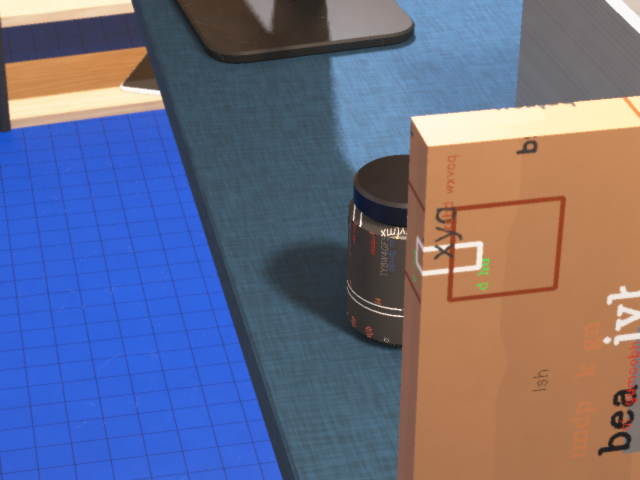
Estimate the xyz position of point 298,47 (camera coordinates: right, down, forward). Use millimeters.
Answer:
(-17, -148, 1335)

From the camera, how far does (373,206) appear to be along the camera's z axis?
95.6cm

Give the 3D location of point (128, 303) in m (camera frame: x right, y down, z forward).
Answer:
(-0.245, 0.081, 2.226)

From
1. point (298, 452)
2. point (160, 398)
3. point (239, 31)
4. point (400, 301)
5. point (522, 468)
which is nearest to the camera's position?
point (522, 468)

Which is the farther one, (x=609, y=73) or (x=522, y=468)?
(x=609, y=73)

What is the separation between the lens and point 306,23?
54.00 inches

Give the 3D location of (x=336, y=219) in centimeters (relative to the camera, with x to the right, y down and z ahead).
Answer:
(1.1, -1.3, 112.5)

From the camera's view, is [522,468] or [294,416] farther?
[294,416]

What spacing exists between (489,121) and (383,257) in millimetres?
429

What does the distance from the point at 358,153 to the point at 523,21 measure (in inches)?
5.91

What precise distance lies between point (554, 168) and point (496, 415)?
0.09 meters

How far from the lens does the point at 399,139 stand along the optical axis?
4.012ft

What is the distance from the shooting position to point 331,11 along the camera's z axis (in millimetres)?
1392

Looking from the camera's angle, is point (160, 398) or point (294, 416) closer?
point (294, 416)

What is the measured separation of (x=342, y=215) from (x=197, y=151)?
13.3 centimetres

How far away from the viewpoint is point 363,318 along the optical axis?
0.99 m

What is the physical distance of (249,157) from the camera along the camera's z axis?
3.930 feet

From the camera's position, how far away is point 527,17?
1132 mm

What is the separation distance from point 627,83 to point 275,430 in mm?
281

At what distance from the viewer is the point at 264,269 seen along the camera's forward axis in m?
1.07

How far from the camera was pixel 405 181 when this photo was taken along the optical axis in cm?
97.1

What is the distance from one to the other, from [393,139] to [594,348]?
25.84 inches

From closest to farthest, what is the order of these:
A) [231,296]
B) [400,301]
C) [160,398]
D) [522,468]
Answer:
[522,468] < [400,301] < [231,296] < [160,398]
